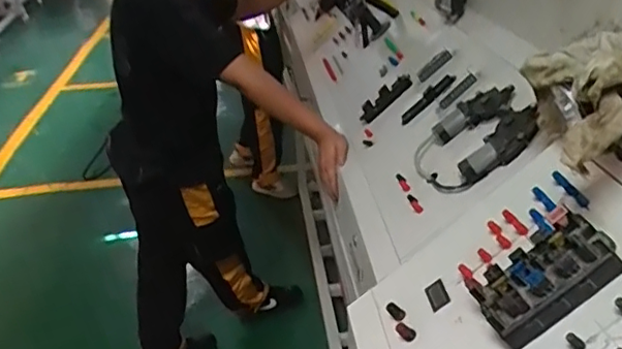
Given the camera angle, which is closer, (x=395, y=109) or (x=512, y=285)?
(x=512, y=285)

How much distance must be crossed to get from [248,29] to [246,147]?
74.8 centimetres

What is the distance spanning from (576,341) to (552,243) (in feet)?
0.342

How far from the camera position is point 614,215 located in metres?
0.692

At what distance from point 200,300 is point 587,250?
1.849 m

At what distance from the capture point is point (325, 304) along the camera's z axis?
2261 millimetres

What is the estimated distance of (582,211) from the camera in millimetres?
729

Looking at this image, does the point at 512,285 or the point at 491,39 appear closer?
the point at 512,285

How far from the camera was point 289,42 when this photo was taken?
2.868 meters

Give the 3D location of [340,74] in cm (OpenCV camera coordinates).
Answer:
(8.5, -28.7, 172.2)

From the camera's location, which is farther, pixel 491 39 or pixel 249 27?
pixel 249 27

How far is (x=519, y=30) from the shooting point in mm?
1157

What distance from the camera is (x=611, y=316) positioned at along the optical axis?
2.021 ft

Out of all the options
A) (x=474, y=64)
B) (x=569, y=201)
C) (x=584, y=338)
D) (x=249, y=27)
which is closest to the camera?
(x=584, y=338)

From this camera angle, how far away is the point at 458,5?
137.5 centimetres

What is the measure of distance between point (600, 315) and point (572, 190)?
0.603ft

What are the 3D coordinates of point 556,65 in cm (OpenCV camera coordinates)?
(30.0, -13.3, 73.1)

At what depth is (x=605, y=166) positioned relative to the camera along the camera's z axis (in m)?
0.731

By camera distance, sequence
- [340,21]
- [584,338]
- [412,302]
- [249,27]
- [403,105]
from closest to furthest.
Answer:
[584,338] → [412,302] → [403,105] → [340,21] → [249,27]

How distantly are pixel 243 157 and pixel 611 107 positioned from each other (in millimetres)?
2394

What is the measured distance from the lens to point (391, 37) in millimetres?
1690

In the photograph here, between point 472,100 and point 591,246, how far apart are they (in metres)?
0.498

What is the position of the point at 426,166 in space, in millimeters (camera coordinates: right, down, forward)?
(214, -14, 1110)
